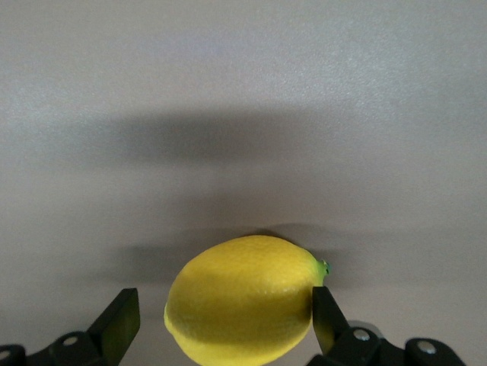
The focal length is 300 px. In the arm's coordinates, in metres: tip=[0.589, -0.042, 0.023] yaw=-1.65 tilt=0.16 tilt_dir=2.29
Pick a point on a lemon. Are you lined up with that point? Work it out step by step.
Lemon: at (237, 310)
Where the gripper would land: (225, 291)
Offset right in the picture: about 0.010 m
Offset up in the picture: about 0.009 m (measured in the arm's xy plane; from this camera angle, the point appears below the landing spot)
Picture right, in the arm's axes = (cos(yaw), sin(yaw)) = (cos(-1.65), sin(-1.65)) = (-0.079, -0.997)
Picture up, in the arm's axes = (-sin(yaw), cos(yaw)) = (0.997, -0.079)
Move = offset right * picture right + offset up * picture up = 0.010 * (-0.079, -0.997) + 0.009 * (0.997, -0.079) = (0.008, -0.011) m
New position = tip + move = (0.589, -0.042) + (0.008, -0.011) = (0.597, -0.053) m
Distance to move = sqrt(0.008^2 + (-0.011)^2) = 0.014 m
Lined up (within 0.02 m)? 0.014 < 0.02, so yes
